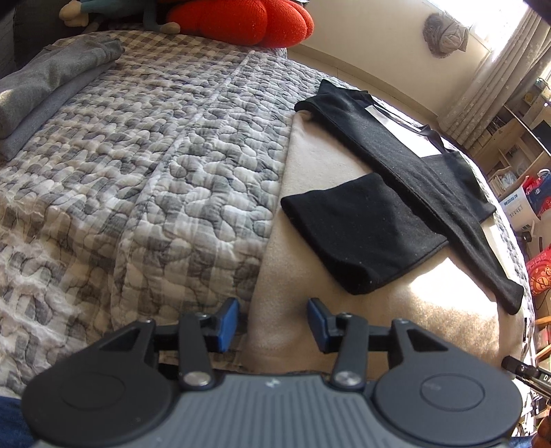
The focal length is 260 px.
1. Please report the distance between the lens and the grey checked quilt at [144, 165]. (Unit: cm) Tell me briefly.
Around 19.0 centimeters.
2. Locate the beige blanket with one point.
[310, 269]
